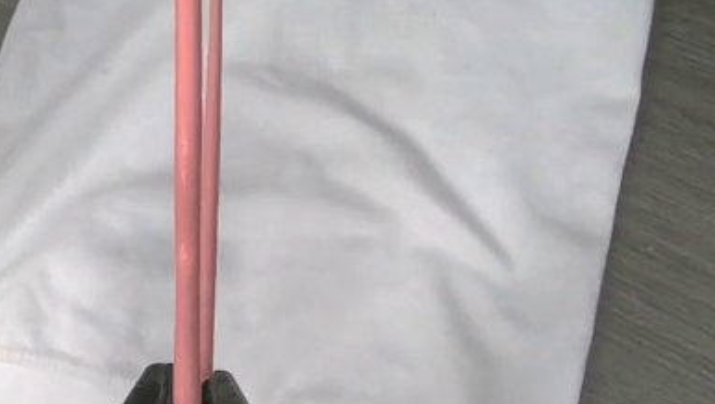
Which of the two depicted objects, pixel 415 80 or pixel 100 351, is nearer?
pixel 100 351

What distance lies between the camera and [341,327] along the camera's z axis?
35.8cm

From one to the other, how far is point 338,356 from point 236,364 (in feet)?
0.150

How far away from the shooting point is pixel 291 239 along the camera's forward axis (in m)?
0.371

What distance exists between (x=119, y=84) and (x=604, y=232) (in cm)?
23.8

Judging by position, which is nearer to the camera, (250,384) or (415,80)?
(250,384)

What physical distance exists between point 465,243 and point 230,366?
0.117 m

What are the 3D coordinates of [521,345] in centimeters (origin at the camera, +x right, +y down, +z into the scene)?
(6.7, 6.1, 35.1)

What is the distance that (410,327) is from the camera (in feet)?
1.170

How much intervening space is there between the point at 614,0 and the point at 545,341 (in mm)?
161

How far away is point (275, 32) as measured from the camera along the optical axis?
409mm

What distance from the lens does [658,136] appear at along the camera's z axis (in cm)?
38.5

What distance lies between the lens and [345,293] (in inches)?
14.25

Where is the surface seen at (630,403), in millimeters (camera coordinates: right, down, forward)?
(110, 83, 346)

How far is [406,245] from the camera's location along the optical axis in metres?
0.368

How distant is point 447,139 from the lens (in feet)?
1.264

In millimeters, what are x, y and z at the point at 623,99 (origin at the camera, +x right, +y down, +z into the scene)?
(113, -43, 386)

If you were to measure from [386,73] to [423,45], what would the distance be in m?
0.022

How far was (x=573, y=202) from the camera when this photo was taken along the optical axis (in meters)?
0.372

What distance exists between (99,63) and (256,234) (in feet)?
0.416
